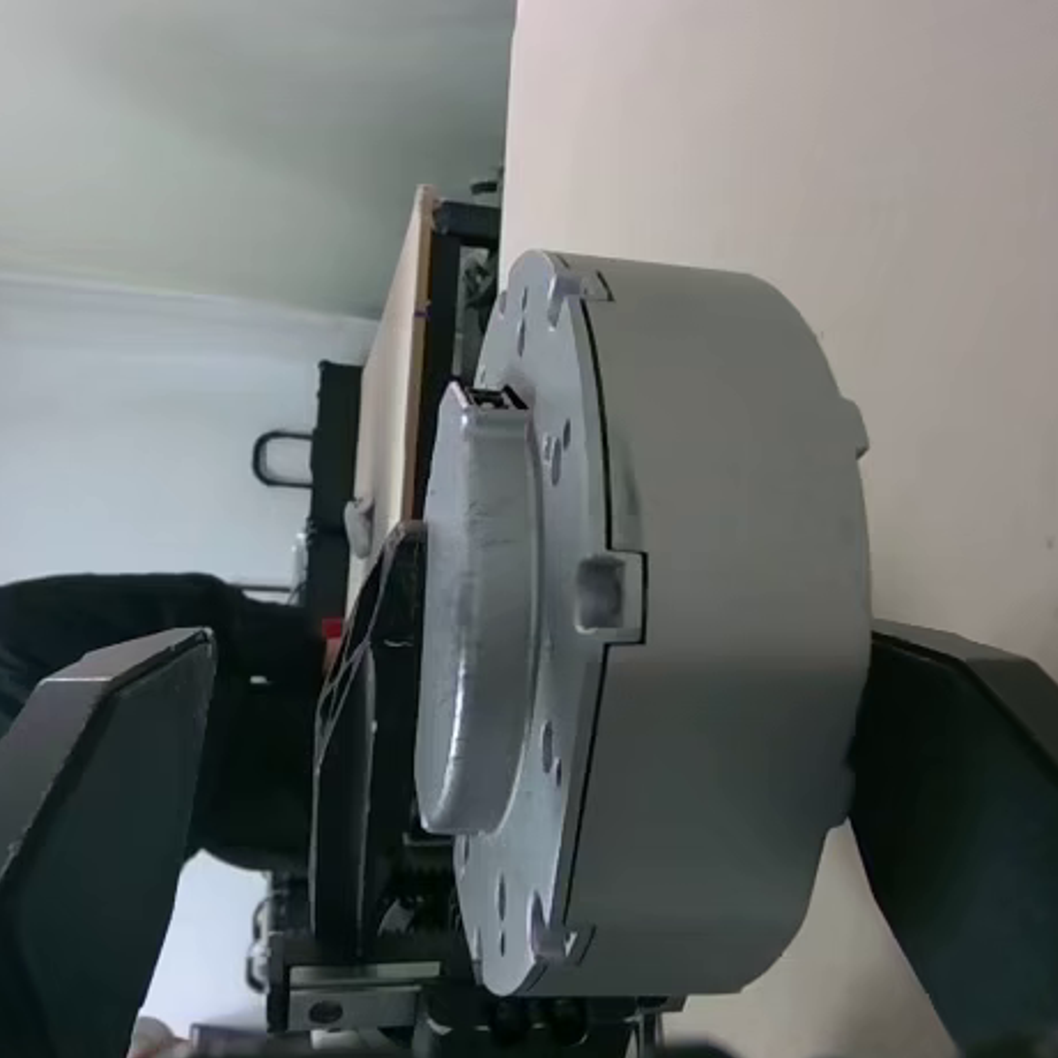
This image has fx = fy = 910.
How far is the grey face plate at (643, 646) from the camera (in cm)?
9.6
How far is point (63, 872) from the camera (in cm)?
6.3
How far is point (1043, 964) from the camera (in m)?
0.066
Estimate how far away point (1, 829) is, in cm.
6.0
